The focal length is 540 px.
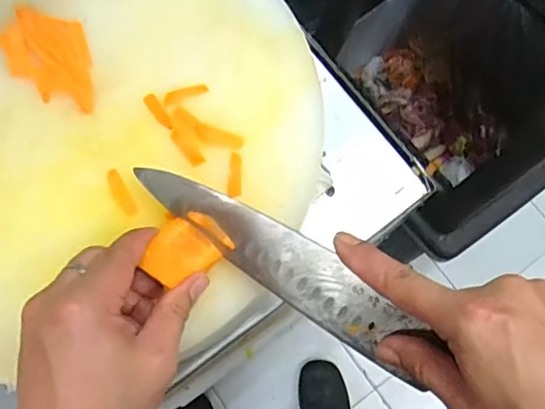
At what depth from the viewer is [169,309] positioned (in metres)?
0.318

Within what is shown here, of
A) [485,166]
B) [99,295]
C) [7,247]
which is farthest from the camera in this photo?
[485,166]

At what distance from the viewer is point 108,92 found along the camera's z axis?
0.401 metres

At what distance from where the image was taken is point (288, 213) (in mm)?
374

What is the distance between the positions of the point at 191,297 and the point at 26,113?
7.45 inches

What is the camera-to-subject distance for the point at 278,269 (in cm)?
34.5

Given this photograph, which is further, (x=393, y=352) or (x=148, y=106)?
(x=148, y=106)

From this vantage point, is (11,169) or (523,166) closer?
(11,169)

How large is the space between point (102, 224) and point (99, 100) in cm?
9.4

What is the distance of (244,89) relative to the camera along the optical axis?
15.69 inches

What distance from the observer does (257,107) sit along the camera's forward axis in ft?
1.290

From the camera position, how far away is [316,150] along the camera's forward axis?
381 mm

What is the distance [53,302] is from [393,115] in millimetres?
757

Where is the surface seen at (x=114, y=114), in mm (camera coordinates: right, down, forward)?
(-115, -66, 397)

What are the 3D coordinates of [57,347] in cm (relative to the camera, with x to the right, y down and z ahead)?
(-10.6, 7.1, 26.8)

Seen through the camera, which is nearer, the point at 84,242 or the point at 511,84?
the point at 84,242

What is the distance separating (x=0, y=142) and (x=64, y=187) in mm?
57

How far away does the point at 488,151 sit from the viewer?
1.010 metres

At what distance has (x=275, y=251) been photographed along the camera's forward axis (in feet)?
1.132

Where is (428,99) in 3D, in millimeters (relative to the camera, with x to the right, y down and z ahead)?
(289, -195, 1007)

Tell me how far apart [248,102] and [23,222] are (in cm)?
17.7

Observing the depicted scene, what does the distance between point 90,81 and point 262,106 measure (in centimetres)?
12.9

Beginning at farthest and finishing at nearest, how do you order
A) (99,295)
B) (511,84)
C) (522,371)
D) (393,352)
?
(511,84) → (393,352) → (99,295) → (522,371)
